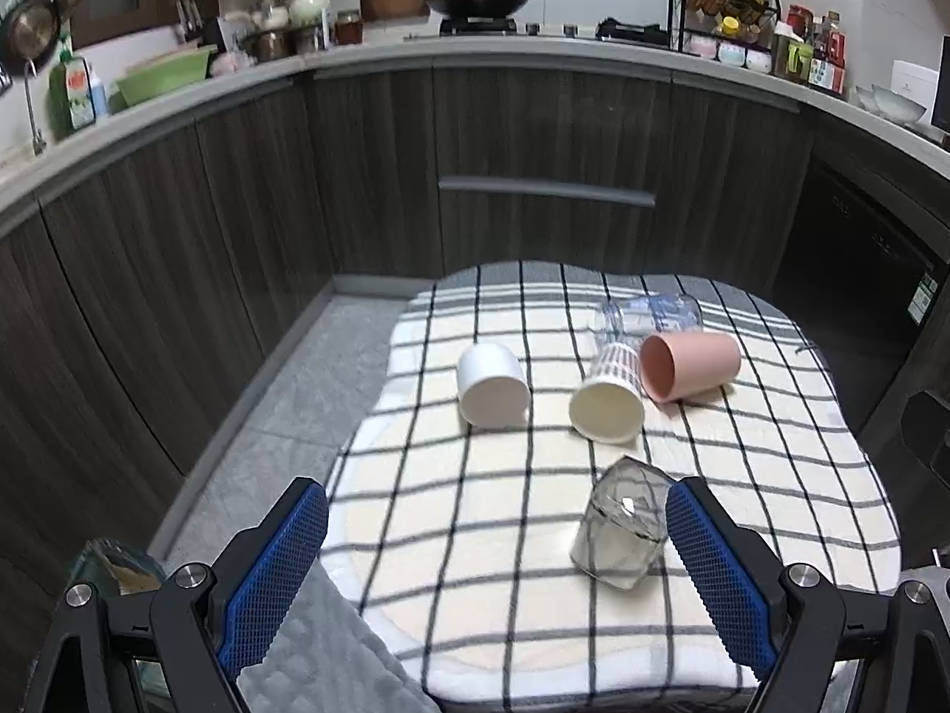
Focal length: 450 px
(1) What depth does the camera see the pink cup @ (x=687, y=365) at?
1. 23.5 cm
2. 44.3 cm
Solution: 2
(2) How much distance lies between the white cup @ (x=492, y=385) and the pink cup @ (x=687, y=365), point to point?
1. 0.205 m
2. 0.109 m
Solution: 1
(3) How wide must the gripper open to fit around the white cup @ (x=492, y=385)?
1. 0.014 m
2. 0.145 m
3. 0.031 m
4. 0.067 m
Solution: 4
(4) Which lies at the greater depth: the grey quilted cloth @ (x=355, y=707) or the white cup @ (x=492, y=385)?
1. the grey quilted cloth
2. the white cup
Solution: 2
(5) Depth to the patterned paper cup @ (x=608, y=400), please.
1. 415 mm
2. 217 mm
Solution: 1
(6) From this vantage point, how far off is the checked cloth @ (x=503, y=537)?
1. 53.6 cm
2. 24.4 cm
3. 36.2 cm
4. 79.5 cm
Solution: 3
